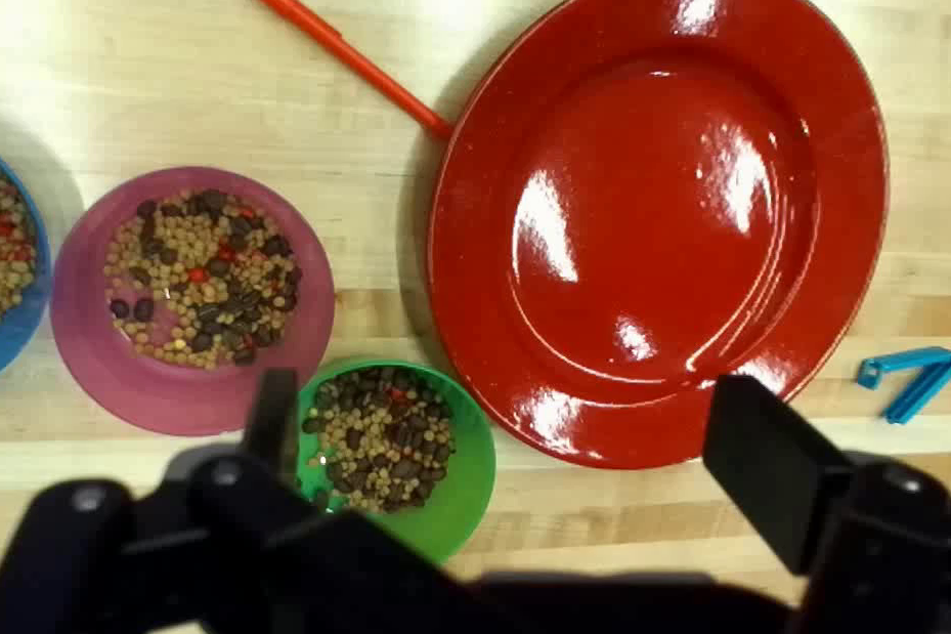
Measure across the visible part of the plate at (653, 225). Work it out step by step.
Real size ≈ 25.1 cm
Edge pixels: (442, 344), (870, 82)
Size in pixels = √((870 − 442)² + (344 − 82)²) = 502 px
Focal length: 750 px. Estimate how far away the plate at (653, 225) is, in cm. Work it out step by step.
Depth = focal length × real size / size in pixels = 750 × 25.1 / 502 = 37.5 cm
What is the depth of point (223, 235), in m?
0.343
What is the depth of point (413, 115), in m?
0.357
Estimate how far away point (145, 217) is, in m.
0.340
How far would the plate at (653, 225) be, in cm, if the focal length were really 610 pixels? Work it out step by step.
Depth = focal length × real size / size in pixels = 610 × 25.1 / 502 = 30.5 cm
